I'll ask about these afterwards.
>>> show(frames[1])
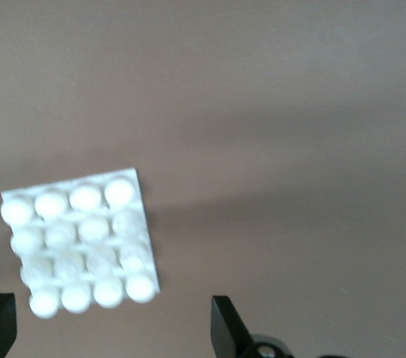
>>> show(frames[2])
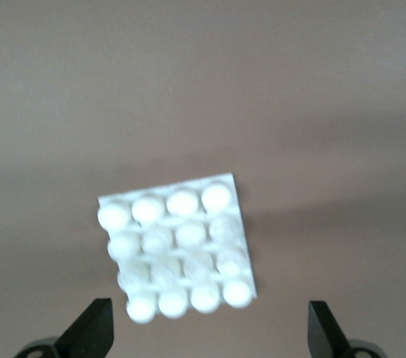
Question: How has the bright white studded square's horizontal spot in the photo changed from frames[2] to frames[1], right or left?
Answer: left

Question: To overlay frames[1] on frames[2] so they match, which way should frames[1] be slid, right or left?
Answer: right

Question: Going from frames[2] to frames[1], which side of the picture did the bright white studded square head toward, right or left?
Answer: left

